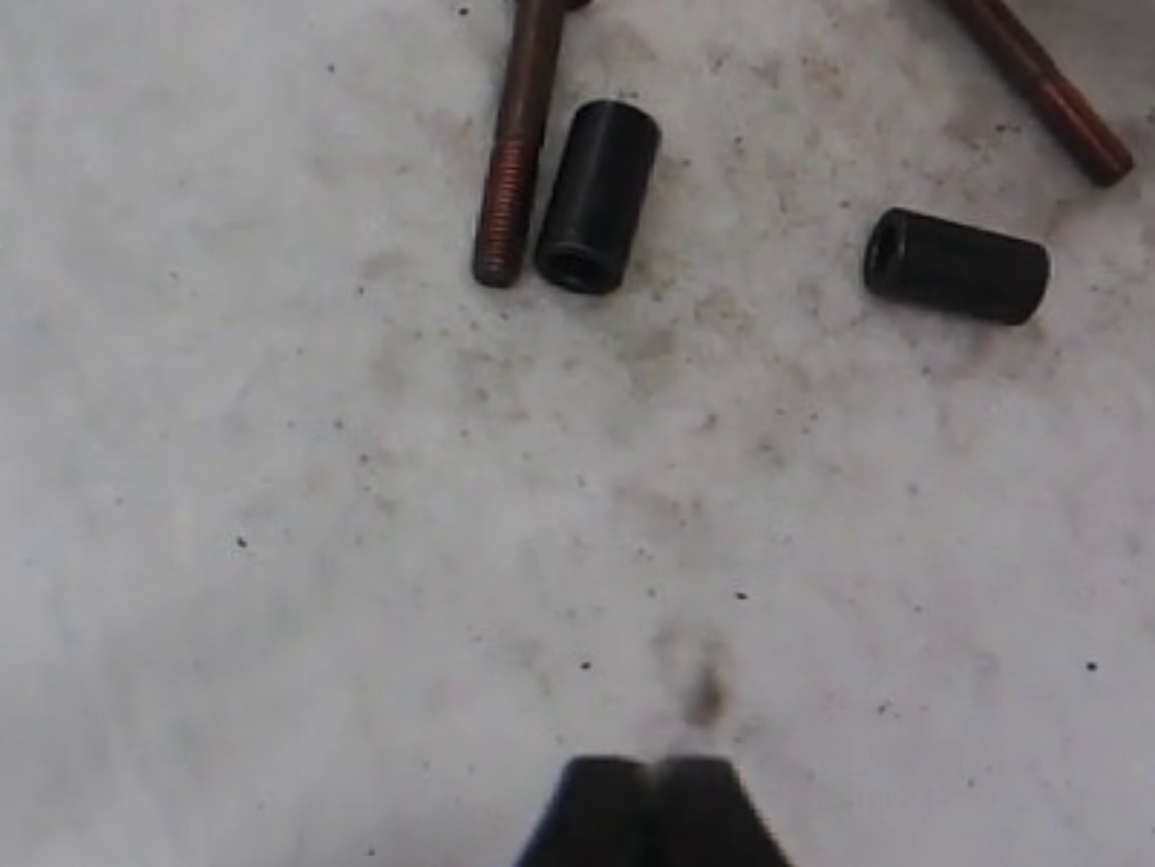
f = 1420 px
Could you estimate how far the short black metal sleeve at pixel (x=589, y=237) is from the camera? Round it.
about 10 inches
